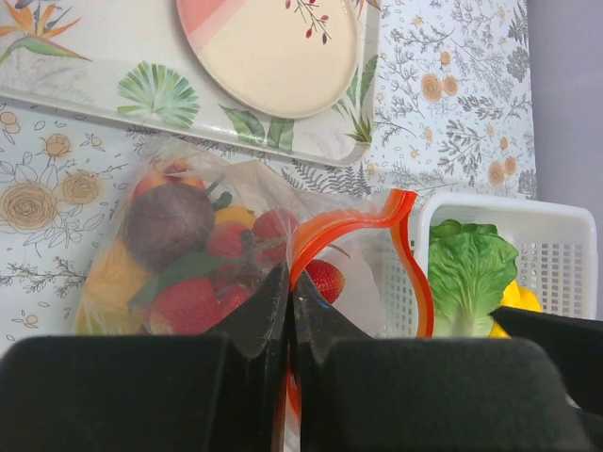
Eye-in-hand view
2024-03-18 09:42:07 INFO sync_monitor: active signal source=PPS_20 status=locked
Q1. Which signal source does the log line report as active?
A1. PPS_20

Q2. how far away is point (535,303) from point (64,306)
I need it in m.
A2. 0.585

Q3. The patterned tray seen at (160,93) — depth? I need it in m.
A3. 0.341

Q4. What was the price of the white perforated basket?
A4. The price of the basket cannot be determined from the photo.

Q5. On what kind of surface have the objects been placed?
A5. A white floral-patterned surface

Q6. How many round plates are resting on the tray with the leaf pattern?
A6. There is one round plate visible on the tray.

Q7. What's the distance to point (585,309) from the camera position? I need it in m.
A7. 0.518

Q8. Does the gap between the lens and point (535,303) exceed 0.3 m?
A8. Yep.

